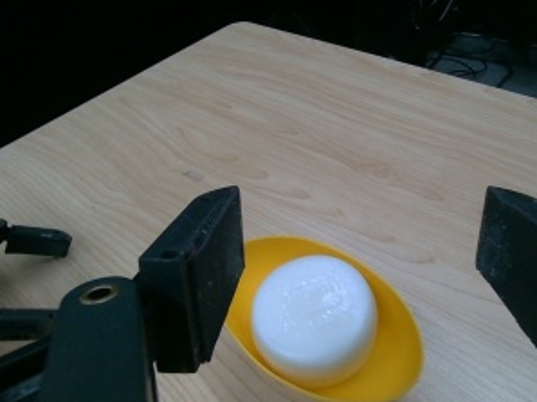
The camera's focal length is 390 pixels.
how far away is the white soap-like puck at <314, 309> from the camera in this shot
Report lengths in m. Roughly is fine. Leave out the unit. 0.20
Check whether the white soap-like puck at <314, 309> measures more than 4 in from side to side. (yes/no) No.
